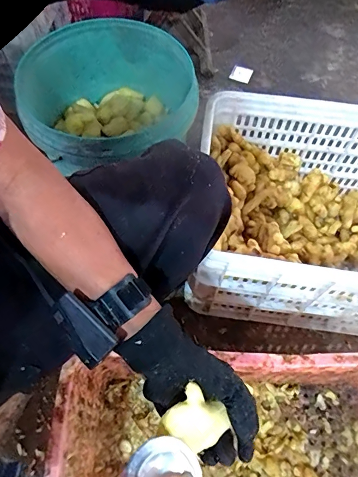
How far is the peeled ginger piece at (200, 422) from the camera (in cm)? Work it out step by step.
Endpoints: (172, 406), (217, 442)
Actual size ≈ 5.4 cm
Size in pixels = √((217 - 172)² + (442 - 406)²) = 58 px
Focal length ≈ 380 px
Distance from the camera = focal length · actual size / size in pixels = 380 · 5.4 / 58 = 35.4 cm
